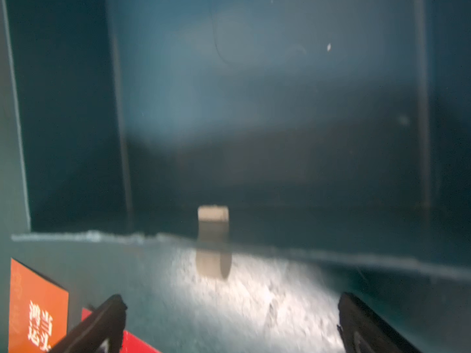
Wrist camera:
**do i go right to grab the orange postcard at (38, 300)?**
no

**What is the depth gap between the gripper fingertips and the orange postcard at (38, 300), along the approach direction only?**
~8.7 cm

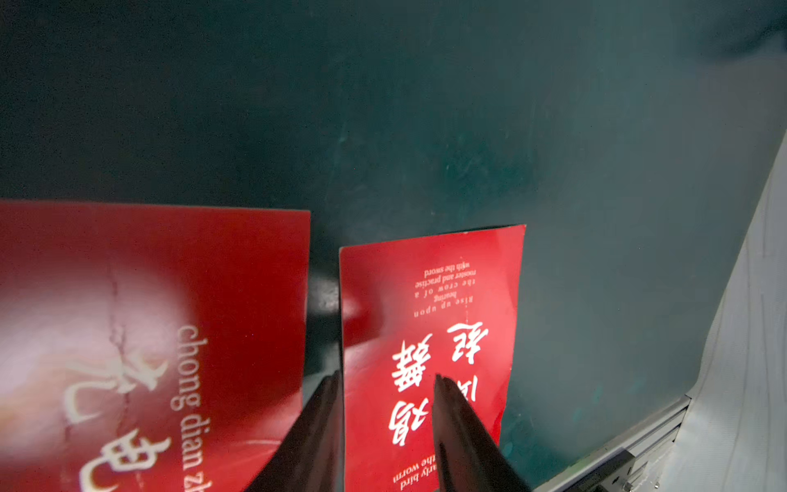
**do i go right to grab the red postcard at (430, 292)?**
yes

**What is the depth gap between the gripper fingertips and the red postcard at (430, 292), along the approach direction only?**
~3.5 cm

